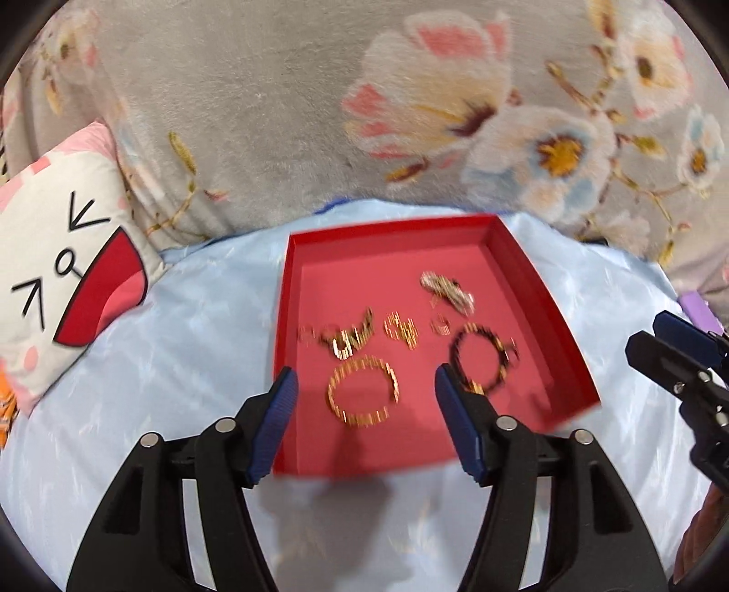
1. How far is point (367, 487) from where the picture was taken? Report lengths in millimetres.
Point (367, 487) sits about 172mm away.
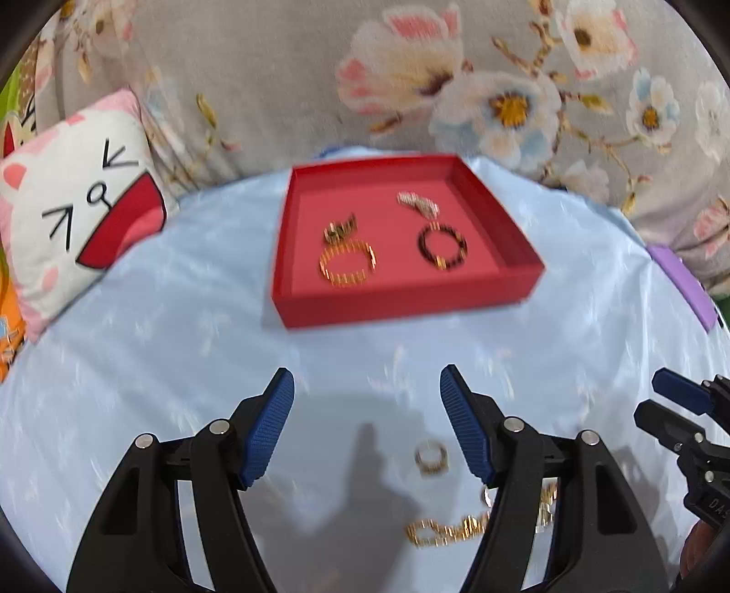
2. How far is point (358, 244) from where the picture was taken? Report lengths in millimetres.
Point (358, 244) sits about 308mm away.
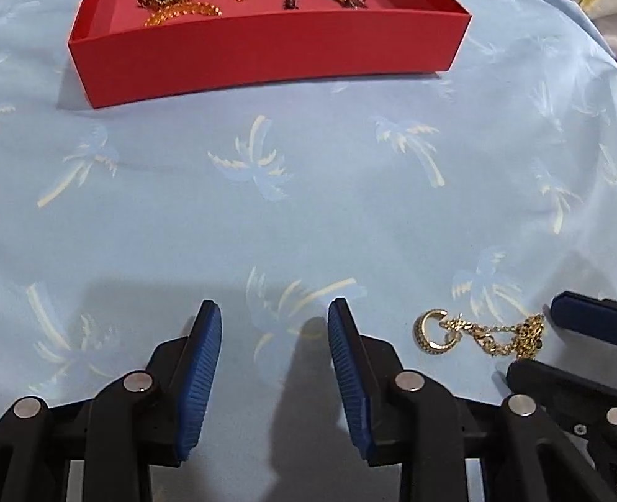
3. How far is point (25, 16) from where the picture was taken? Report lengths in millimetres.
Point (25, 16) sits about 222mm away.
